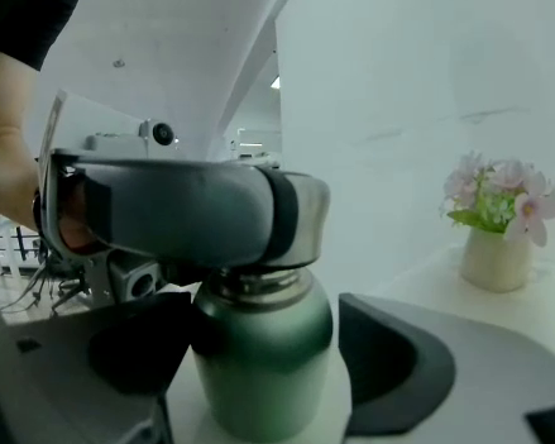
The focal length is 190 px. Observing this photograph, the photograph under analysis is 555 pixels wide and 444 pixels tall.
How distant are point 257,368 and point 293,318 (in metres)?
0.034

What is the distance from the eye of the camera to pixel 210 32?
6.978 feet

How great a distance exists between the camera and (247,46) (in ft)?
4.617

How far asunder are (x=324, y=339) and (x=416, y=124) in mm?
557

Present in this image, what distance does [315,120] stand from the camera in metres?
0.800

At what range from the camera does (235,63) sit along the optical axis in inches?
73.03

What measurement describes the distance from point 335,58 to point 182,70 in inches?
147.65

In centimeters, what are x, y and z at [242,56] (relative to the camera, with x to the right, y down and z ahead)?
(-34.3, -177.4, 158.3)

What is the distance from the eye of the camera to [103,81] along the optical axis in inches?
84.12

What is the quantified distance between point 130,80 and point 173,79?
2.893ft

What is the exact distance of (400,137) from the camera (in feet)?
1.514

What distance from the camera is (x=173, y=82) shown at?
3.000m

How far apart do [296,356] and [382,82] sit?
689mm

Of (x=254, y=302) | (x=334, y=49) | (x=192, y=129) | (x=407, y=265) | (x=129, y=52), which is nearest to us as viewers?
(x=254, y=302)

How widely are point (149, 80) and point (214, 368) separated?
15.104 feet

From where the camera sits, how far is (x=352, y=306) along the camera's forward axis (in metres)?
0.095

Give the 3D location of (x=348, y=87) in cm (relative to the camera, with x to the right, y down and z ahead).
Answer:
(27.4, -48.4, 59.1)

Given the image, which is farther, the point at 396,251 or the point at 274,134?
the point at 274,134

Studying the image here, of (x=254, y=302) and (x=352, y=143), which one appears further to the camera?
(x=352, y=143)

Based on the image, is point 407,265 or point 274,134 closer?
point 407,265

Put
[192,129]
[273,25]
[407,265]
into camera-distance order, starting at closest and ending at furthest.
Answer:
[407,265], [273,25], [192,129]

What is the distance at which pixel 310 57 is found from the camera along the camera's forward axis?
0.738 metres

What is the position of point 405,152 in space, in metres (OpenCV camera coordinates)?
(0.354, -0.180, 0.458)
